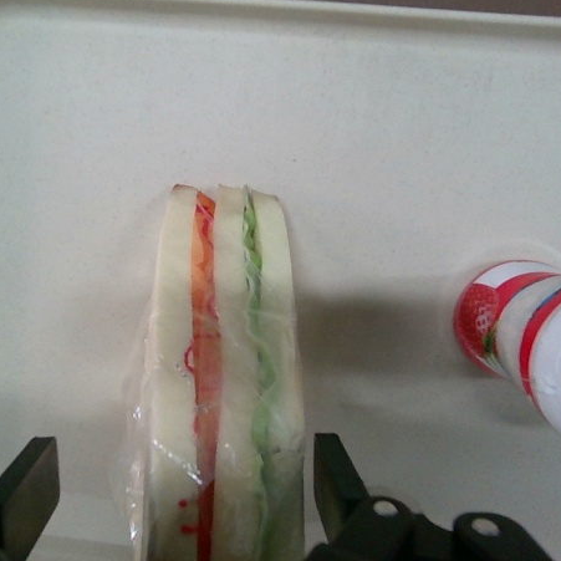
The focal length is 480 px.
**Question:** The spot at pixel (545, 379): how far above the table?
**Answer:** 7.2cm

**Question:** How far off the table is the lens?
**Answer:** 20.3cm

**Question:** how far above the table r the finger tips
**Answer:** 5.0cm

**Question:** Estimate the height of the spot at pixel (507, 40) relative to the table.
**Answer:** 0.0cm

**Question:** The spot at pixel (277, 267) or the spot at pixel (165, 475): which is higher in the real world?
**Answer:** the spot at pixel (165, 475)

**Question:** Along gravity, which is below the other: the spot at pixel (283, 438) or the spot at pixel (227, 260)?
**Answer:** the spot at pixel (227, 260)

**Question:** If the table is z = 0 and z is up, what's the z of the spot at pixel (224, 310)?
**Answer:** 6.0cm

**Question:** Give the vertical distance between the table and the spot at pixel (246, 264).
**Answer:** 4.8cm

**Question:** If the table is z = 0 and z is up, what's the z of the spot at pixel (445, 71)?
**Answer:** 0.0cm

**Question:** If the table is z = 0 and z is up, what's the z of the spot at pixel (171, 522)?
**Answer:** 9.4cm

